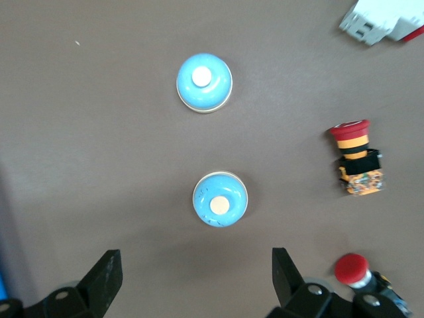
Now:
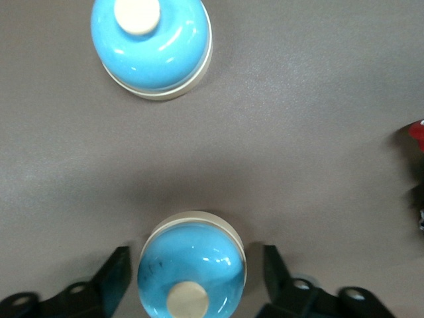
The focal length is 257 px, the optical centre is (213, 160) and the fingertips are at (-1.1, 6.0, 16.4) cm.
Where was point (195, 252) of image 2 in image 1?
[222, 185]
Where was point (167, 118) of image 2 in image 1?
[208, 122]
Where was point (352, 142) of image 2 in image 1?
[303, 135]
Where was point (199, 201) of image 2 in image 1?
[224, 165]
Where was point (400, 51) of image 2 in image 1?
[327, 89]
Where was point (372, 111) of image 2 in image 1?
[314, 120]
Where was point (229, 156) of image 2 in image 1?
[240, 142]
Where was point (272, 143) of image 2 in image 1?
[262, 135]
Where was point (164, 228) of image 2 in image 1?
[208, 175]
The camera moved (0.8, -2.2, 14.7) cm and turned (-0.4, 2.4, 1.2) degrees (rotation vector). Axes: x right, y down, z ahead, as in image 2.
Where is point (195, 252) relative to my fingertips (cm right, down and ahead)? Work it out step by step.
In image 1: (222, 185)
Lens distortion: small
Without the rotation = (222, 185) rotated by (0.4, -2.4, -1.2) degrees = (212, 183)
Parallax in y = 183 - 252 = -69 px
Pixels from centre = 183 - 160 = 23 px
Depth = (focal length · move down - pixels from centre · move ahead) / parallax = (257 · (-2.2) - 23 · 14.7) / (-69) = (-565.4 - 338.1) / (-69) = -903.5 / (-69) = 13.1 cm
Right of the camera = (x - centre x) · depth / focal length = (195 - 213) · 13.1 / 257 = -0.9 cm
Down from the camera = (y - centre y) · depth / focal length = (252 - 160) · 13.1 / 257 = 4.7 cm
From the fingertips = (right, down, depth) - fingertips = (-0.9, 4.7, 13.1) - (-1.1, 6.0, 16.4) = (0.2, -1.3, -3.3) cm
Between the fingers? maybe
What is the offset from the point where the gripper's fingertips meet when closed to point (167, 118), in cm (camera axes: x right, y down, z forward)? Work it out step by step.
In image 1: (208, 122)
Lens distortion: small
Without the rotation = (208, 122) rotated by (0.4, -2.4, -1.2) degrees = (196, 120)
Parallax in x = 196 - 167 = 29 px
Pixels from centre = 196 - 213 = -17 px
Depth = (focal length · move right - pixels from centre · move ahead) / parallax = (257 · 0.8 - (-17) · 14.7) / 29 = (205.6 - (-249.9)) / 29 = 455.5 / 29 = 15.7 cm
Right of the camera = (x - centre x) · depth / focal length = (167 - 213) · 15.7 / 257 = -2.8 cm
Down from the camera = (y - centre y) · depth / focal length = (118 - 160) · 15.7 / 257 = -2.6 cm
From the fingertips = (right, down, depth) - fingertips = (-2.8, -2.6, 15.7) - (-1.1, 6.0, 16.4) = (-1.7, -8.6, -0.7) cm
Between the fingers? no
